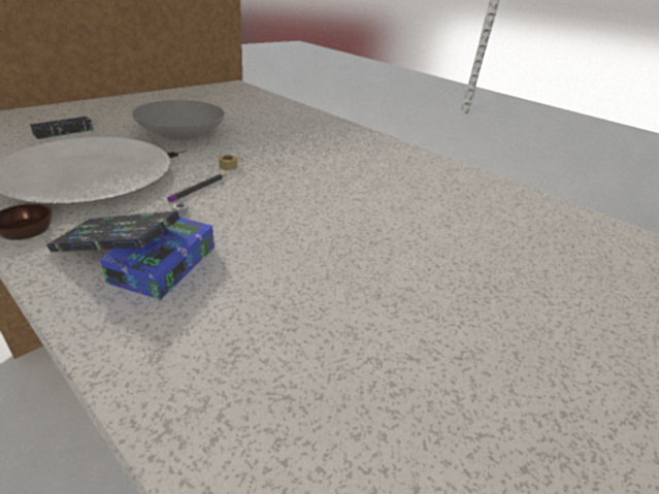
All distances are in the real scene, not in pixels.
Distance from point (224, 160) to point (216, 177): 6 centimetres
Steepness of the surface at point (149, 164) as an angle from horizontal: 21 degrees
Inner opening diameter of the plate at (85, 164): 26 centimetres
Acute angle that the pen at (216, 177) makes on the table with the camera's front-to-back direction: 28 degrees
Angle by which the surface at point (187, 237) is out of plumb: 90 degrees
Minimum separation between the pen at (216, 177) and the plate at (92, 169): 4 centimetres
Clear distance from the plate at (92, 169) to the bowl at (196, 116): 3 centimetres
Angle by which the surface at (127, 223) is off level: 19 degrees
